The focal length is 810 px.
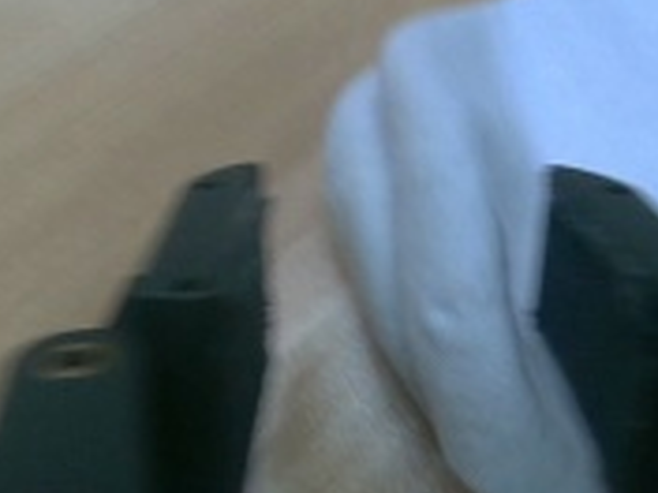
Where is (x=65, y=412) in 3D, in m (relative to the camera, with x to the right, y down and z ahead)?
(-0.022, 0.014, 0.068)

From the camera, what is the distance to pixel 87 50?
0.530 feet

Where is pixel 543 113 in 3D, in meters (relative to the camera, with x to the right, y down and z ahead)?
(0.035, -0.021, 0.130)

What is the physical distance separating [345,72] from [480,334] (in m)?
0.069

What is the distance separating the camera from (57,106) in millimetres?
156

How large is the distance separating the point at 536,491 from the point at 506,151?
0.050 metres

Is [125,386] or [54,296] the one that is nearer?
[125,386]

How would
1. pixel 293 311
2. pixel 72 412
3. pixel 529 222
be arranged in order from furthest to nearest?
1. pixel 293 311
2. pixel 529 222
3. pixel 72 412

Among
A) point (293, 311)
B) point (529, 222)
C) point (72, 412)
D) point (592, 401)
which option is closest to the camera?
point (72, 412)

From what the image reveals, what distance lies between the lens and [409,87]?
127 mm

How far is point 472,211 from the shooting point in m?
0.112

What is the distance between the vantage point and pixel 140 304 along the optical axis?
0.260ft

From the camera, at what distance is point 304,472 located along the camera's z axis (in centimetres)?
12.4

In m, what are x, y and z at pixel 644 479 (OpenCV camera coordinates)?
(0.032, 0.024, 0.081)

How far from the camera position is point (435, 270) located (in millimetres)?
106

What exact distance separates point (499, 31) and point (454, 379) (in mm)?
67

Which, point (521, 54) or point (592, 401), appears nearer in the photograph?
point (592, 401)

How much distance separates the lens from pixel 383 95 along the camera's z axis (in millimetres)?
134

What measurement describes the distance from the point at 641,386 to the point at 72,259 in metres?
0.100

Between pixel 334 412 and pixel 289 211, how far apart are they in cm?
3.7

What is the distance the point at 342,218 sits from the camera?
133 mm

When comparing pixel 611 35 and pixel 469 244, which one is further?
pixel 611 35
